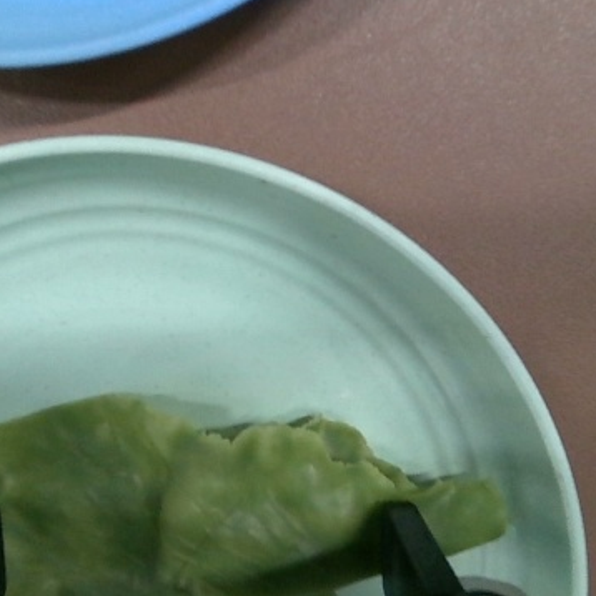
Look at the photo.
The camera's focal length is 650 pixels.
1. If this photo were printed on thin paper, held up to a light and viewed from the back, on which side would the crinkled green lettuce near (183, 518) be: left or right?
right
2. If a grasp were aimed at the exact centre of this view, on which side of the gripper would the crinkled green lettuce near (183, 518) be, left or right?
left
